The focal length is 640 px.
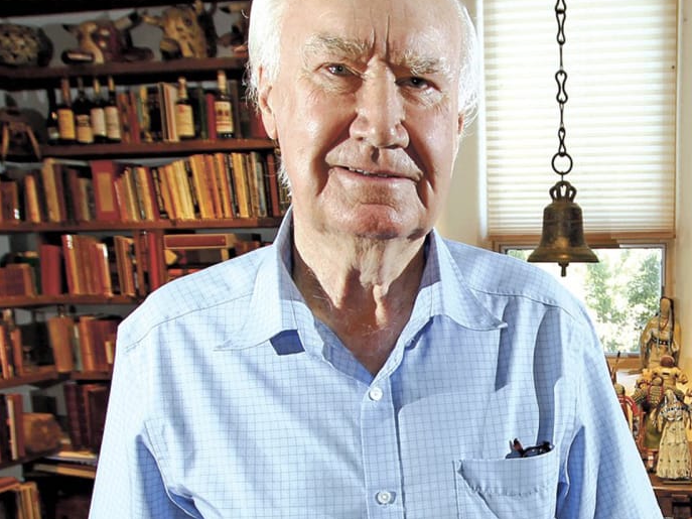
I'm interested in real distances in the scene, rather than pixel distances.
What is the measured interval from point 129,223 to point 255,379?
251 cm

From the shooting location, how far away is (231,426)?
31.8 inches

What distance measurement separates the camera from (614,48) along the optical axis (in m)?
3.00

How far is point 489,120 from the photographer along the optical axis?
3181 mm

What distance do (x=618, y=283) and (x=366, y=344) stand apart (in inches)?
103

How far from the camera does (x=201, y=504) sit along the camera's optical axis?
812mm

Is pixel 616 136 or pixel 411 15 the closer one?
pixel 411 15

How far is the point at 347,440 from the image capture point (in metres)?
0.80

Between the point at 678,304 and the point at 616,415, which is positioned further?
the point at 678,304

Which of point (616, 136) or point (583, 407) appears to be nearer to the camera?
point (583, 407)

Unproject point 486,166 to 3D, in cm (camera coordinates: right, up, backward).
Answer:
(72, 47, -323)

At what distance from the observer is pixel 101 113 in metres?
3.13

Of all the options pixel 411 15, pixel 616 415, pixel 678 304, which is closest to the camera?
pixel 411 15

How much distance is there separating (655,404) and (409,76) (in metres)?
2.22

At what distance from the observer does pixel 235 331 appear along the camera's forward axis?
0.85 metres

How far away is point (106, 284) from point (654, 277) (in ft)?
8.92

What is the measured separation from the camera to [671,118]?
2977mm

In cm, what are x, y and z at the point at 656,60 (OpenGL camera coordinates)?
(147, 93, -297)

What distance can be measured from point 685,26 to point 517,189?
3.39ft

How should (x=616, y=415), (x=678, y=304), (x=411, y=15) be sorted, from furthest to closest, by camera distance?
(x=678, y=304) > (x=616, y=415) > (x=411, y=15)

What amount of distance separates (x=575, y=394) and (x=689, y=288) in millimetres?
2404

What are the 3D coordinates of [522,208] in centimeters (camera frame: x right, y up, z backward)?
(90, 26, -321)

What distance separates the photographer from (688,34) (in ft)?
9.29
